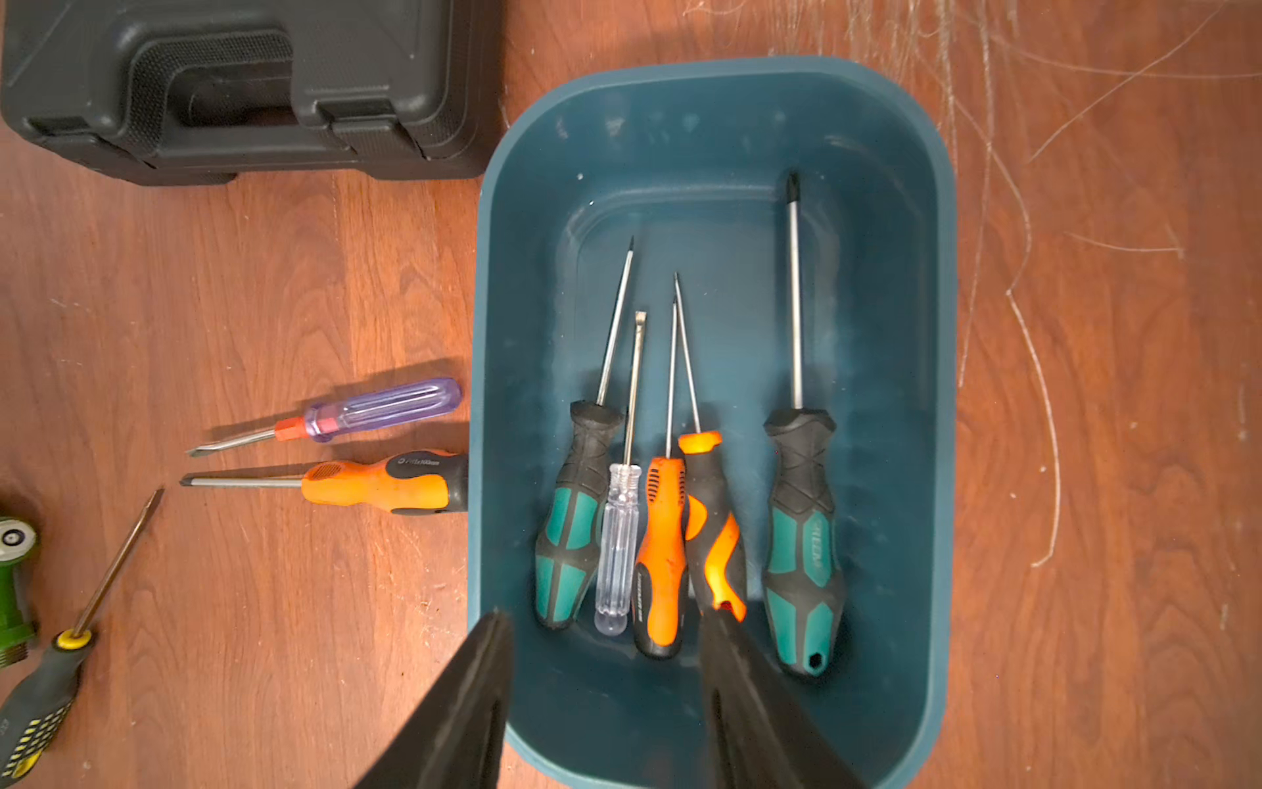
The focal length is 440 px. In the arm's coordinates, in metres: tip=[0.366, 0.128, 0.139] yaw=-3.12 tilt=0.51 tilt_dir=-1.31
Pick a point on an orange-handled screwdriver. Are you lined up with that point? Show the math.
Orange-handled screwdriver: at (418, 483)
Going straight down, the gripper lands at: (649, 515)
Gap right in the picture ≈ -0.109 m
Gap up in the picture ≈ 0.012 m
Picture right, in the arm's axes = (cos(yaw), sin(yaw)) = (cos(-3.12), sin(-3.12)) = (-1.000, -0.022)
Picture up, in the arm's axes = (-sin(yaw), cos(yaw)) = (0.022, -1.000)
Move = gap right · picture right + gap up · picture up = -0.109 · (-1.000, -0.022) + 0.012 · (0.022, -1.000) = (0.109, -0.010) m
New position = tip + move = (0.366, 0.128) + (0.109, -0.010) = (0.475, 0.118) m
Length of the move = √(0.109² + (-0.010)²) = 0.109 m
Lined up (within 0.02 m)? 0.109 ≥ 0.02, so no
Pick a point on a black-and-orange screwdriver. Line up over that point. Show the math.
Black-and-orange screwdriver: at (712, 532)
Going straight down, the gripper lands at: (649, 515)
Gap right in the picture ≈ 0.028 m
Gap up in the picture ≈ -0.005 m
Picture right, in the arm's axes = (cos(yaw), sin(yaw)) = (cos(-3.12), sin(-3.12)) = (-1.000, -0.022)
Picture up, in the arm's axes = (-sin(yaw), cos(yaw)) = (0.022, -1.000)
Move = gap right · picture right + gap up · picture up = 0.028 · (-1.000, -0.022) + (-0.005) · (0.022, -1.000) = (-0.028, 0.004) m
New position = tip + move = (0.366, 0.128) + (-0.028, 0.004) = (0.338, 0.132) m
Length of the move = √((-0.028)² + 0.004²) = 0.028 m
Already lined up (within 0.02 m)? 0.028 ≥ 0.02, so no
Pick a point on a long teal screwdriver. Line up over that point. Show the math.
Long teal screwdriver: at (567, 544)
Going straight down, the gripper lands at: (649, 515)
Gap right in the picture ≈ -0.036 m
Gap up in the picture ≈ -0.011 m
Picture right, in the arm's axes = (cos(yaw), sin(yaw)) = (cos(-3.12), sin(-3.12)) = (-1.000, -0.022)
Picture up, in the arm's axes = (-sin(yaw), cos(yaw)) = (0.022, -1.000)
Move = gap right · picture right + gap up · picture up = -0.036 · (-1.000, -0.022) + (-0.011) · (0.022, -1.000) = (0.036, 0.012) m
New position = tip + move = (0.366, 0.128) + (0.036, 0.012) = (0.402, 0.140) m
Length of the move = √(0.036² + 0.012²) = 0.038 m
Already lined up (within 0.02 m)? 0.038 ≥ 0.02, so no
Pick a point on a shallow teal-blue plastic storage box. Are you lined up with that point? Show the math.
Shallow teal-blue plastic storage box: at (659, 154)
Going straight down, the gripper lands at: (649, 515)
Gap right in the picture ≈ 0.004 m
Gap up in the picture ≈ 0.152 m
Picture right, in the arm's axes = (cos(yaw), sin(yaw)) = (cos(-3.12), sin(-3.12)) = (-1.000, -0.022)
Picture up, in the arm's axes = (-sin(yaw), cos(yaw)) = (0.022, -1.000)
Move = gap right · picture right + gap up · picture up = 0.004 · (-1.000, -0.022) + 0.152 · (0.022, -1.000) = (-0.001, -0.152) m
New position = tip + move = (0.366, 0.128) + (-0.001, -0.152) = (0.365, -0.024) m
Length of the move = √((-0.001)² + (-0.152)²) = 0.152 m
Lined up (within 0.02 m)? 0.152 ≥ 0.02, so no
